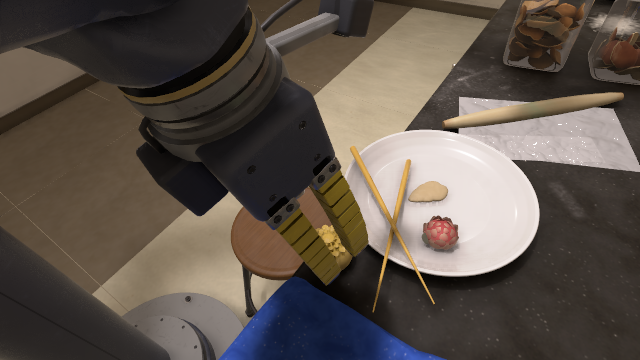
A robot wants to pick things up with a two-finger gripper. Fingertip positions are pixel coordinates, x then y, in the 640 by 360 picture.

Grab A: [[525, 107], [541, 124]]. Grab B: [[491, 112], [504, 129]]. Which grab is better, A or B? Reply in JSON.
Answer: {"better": "A", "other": "off_balance"}

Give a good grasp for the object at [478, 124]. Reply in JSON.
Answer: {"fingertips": [[504, 104], [523, 133]]}

